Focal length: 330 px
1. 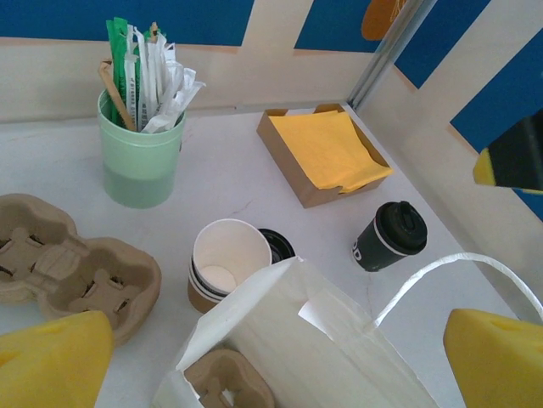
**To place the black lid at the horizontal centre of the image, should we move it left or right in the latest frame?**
Left

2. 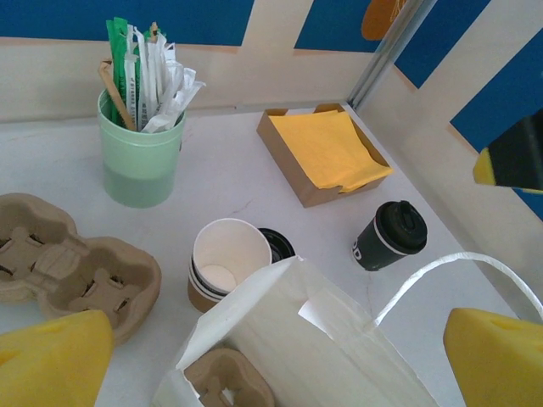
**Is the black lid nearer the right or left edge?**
Right

